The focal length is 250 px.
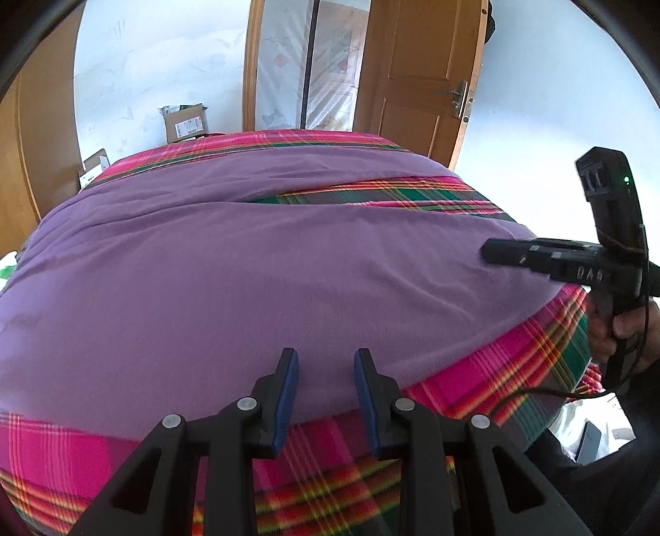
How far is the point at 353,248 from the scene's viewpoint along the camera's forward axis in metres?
0.197

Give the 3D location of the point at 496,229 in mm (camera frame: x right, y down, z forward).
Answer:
(214, -75, 261)

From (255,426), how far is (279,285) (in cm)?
10.2

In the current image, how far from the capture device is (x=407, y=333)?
147 mm

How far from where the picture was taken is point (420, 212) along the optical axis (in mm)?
248

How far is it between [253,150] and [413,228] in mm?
345

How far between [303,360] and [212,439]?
0.236 feet

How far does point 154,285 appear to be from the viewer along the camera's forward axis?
14.8 cm

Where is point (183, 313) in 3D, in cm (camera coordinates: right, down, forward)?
(-8.8, 1.5, 13.7)

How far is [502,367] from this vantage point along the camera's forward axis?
0.442ft

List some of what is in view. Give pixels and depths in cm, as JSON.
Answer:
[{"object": "plaid blanket", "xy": [516, 371], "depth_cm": 13.2}, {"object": "purple cloth", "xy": [248, 280], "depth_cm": 16.1}]

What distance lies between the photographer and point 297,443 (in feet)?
0.327

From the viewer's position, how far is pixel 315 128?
1.547 meters

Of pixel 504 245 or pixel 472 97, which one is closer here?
pixel 504 245

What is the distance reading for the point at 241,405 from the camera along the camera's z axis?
0.249 ft

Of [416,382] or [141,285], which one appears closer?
[416,382]

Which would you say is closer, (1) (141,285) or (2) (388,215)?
(1) (141,285)

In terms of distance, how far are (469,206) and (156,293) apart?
399 mm
